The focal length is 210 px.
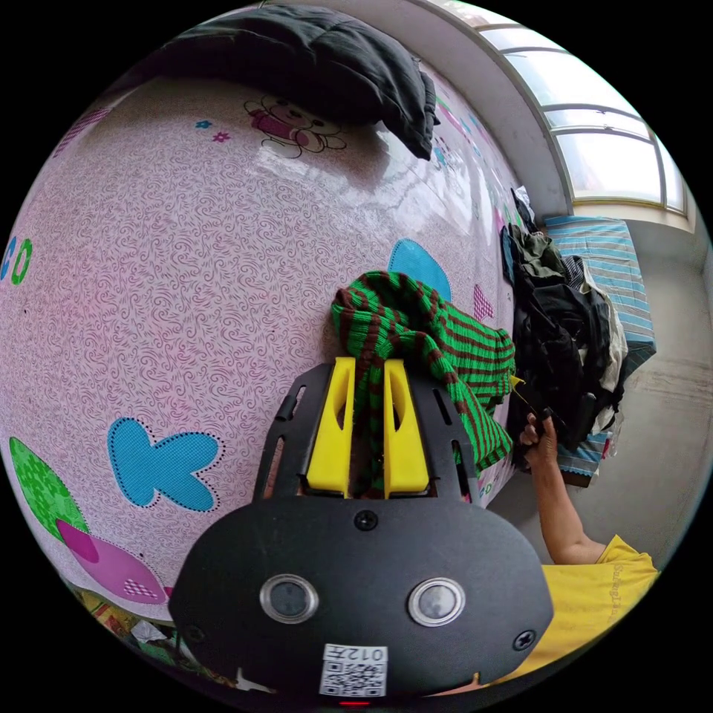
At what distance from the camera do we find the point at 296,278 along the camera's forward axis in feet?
0.552

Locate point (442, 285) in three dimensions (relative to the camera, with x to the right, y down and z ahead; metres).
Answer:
(0.131, -0.120, 0.302)

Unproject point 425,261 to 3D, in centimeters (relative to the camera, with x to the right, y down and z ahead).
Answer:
(9.7, -14.6, 27.4)

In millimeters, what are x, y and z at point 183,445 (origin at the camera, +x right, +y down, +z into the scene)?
(-139, 66, 121)

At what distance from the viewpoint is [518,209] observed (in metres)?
0.774

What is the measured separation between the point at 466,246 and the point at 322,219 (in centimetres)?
32.5

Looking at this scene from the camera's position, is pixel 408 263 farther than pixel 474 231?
No

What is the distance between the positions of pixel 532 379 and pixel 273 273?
2.836ft

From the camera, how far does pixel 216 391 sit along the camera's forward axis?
0.138 meters

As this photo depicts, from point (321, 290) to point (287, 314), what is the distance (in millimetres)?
40

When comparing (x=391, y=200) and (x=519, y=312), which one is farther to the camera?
(x=519, y=312)

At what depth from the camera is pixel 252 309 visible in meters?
0.149

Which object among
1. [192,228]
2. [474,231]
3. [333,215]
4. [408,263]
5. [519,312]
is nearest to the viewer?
[192,228]

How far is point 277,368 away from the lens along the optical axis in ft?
0.547

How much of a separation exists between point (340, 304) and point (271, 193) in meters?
0.124

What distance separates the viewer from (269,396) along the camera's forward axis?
16.4cm

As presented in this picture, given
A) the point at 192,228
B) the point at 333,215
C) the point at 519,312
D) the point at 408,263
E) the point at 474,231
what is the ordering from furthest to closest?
the point at 519,312 → the point at 474,231 → the point at 408,263 → the point at 333,215 → the point at 192,228

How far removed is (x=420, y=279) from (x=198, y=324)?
0.853ft

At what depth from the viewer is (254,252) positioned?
14.4 cm

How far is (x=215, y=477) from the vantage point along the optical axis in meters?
0.136

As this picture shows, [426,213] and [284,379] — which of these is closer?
[284,379]

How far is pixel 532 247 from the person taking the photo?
29.15 inches

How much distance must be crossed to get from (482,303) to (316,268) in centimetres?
38.7
